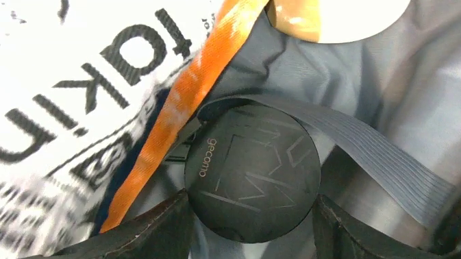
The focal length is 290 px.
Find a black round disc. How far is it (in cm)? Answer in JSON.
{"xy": [251, 175], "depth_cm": 13.2}
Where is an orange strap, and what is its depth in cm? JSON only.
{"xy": [183, 103], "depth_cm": 14.1}
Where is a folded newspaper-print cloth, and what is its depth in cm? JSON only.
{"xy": [59, 90], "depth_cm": 6.8}
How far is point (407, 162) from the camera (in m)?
0.14
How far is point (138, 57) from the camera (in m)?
0.07
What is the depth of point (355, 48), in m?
0.17
